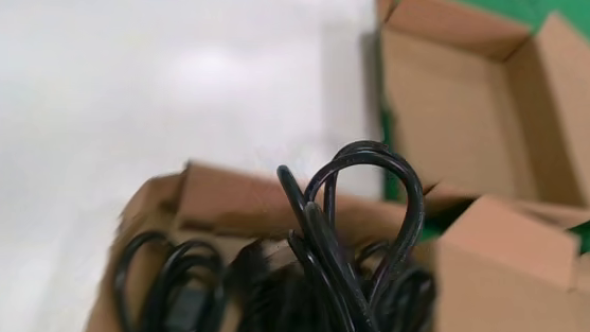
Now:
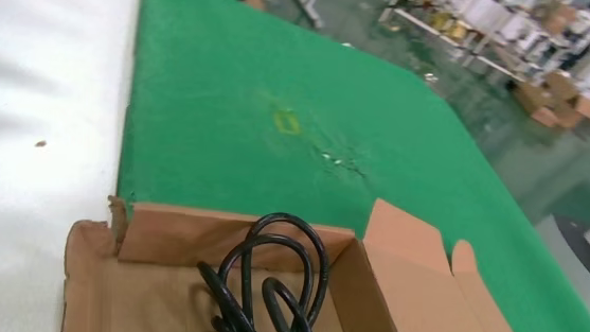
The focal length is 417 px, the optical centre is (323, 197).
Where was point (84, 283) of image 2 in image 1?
[380, 26]
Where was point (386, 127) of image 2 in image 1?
out of view
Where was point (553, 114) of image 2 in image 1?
out of view
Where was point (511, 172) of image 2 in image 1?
out of view
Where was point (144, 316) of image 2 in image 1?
[401, 57]
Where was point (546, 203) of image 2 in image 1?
out of view
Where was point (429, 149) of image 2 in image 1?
out of view
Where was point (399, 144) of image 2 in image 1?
out of view
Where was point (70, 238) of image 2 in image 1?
[375, 0]
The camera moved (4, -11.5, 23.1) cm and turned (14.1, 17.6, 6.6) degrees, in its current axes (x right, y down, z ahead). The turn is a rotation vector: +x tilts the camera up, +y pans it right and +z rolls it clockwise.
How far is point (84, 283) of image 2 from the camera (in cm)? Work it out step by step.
Match in image 1: (380, 26)
Lens distortion: small
Corrected for the turn = (380, 26) rotated by (-14.1, -17.6, -6.6) degrees = (238, 138)
Shift in x = 238 − 84 = 154 px
Pixels from centre = 238 − 323 = -85 px
Depth = (focal length × move right − pixels from centre × move ahead) ÷ shift = (417 × 4 − (-85) × 23.1) ÷ 154 = (1668 − (-1963.5)) ÷ 154 = 3631.5 ÷ 154 = 23.6 cm
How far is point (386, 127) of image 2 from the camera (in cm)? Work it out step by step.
Match in image 1: out of view, so can't triangulate
Estimated depth ≈ 63.2 cm
